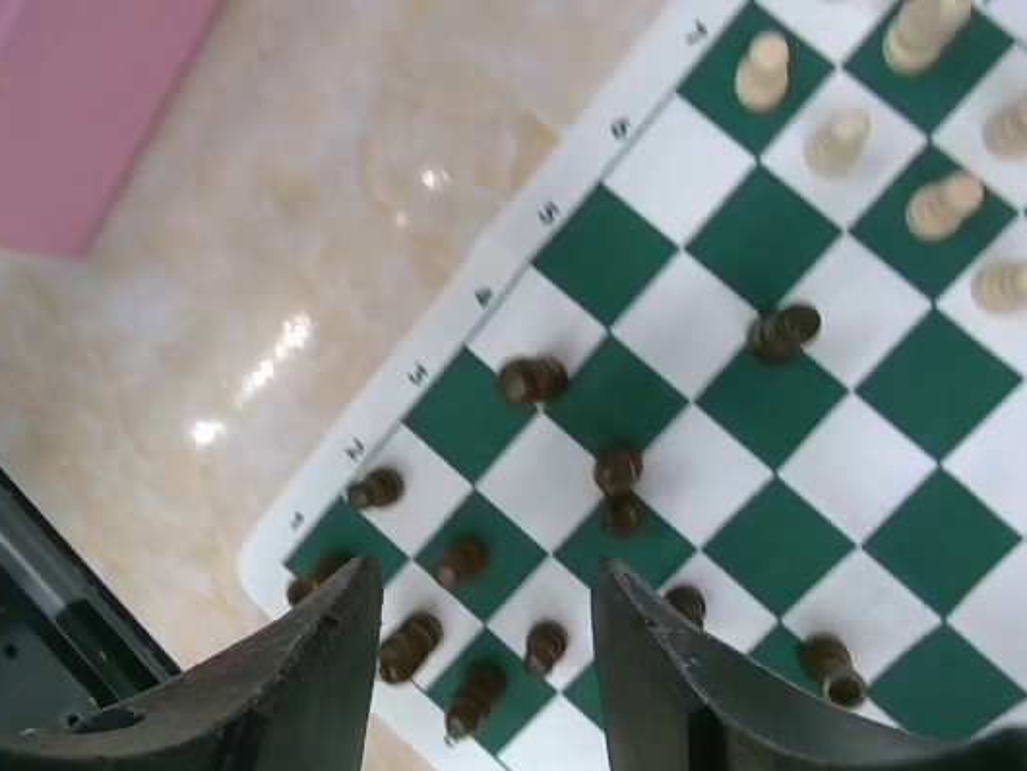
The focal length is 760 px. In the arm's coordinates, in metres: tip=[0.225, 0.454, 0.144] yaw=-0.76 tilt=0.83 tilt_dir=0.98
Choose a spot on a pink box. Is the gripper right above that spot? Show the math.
Pink box: pixel (26, 105)
Spot straight below the gripper: (556, 508)
Error right in the image: about -0.161 m
Error up in the image: about 0.130 m
Image right, in the arm's axes = (cos(yaw), sin(yaw)) = (cos(-0.76), sin(-0.76)) = (0.725, -0.689)
Image up, in the arm's axes = (-sin(yaw), cos(yaw)) = (0.689, 0.725)
Move = error right * image right + error up * image up = -0.161 * (0.725, -0.689) + 0.130 * (0.689, 0.725) = (-0.027, 0.205) m
New position = tip + move = (0.225, 0.454) + (-0.027, 0.205) = (0.198, 0.659) m
Length of the move = sqrt((-0.027)^2 + 0.205^2) = 0.207 m
Lined up (within 0.02 m)? 0.207 >= 0.02, so no
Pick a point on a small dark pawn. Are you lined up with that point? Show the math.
Small dark pawn: pixel (378, 489)
Spot straight below the gripper: (556, 508)
Error right in the image: about -0.060 m
Error up in the image: about 0.008 m
Image right, in the arm's axes = (cos(yaw), sin(yaw)) = (cos(-0.76), sin(-0.76)) = (0.725, -0.689)
Image up, in the arm's axes = (-sin(yaw), cos(yaw)) = (0.689, 0.725)
Move = error right * image right + error up * image up = -0.060 * (0.725, -0.689) + 0.008 * (0.689, 0.725) = (-0.038, 0.047) m
New position = tip + move = (0.225, 0.454) + (-0.038, 0.047) = (0.187, 0.501) m
Length of the move = sqrt((-0.038)^2 + 0.047^2) = 0.060 m
Lined up (within 0.02 m)? 0.060 >= 0.02, so no
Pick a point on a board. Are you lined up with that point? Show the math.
Board: pixel (903, 489)
Spot straight below the gripper: (556, 508)
Error right in the image: about 0.117 m
Error up in the image: about 0.009 m
Image right, in the arm's axes = (cos(yaw), sin(yaw)) = (cos(-0.76), sin(-0.76)) = (0.725, -0.689)
Image up, in the arm's axes = (-sin(yaw), cos(yaw)) = (0.689, 0.725)
Move = error right * image right + error up * image up = 0.117 * (0.725, -0.689) + 0.009 * (0.689, 0.725) = (0.091, -0.074) m
New position = tip + move = (0.225, 0.454) + (0.091, -0.074) = (0.316, 0.380) m
Length of the move = sqrt(0.091^2 + (-0.074)^2) = 0.117 m
Lined up (within 0.02 m)? 0.117 >= 0.02, so no
